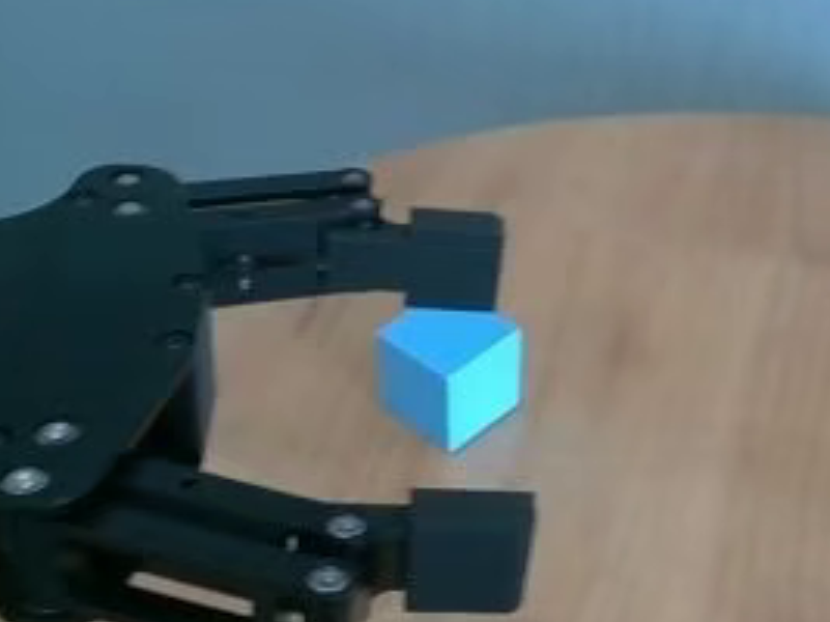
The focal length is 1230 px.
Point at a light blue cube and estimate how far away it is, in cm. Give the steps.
Pixel: (452, 368)
Edges: (380, 379), (520, 379)
Apparent size = 520 - 380 = 140 px
Real size ≈ 4.1 cm
Depth = focal length × real size / apparent size = 1230 × 4.1 / 140 = 36.0 cm
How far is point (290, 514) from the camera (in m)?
0.168
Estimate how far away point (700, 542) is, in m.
0.345
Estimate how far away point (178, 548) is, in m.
0.161
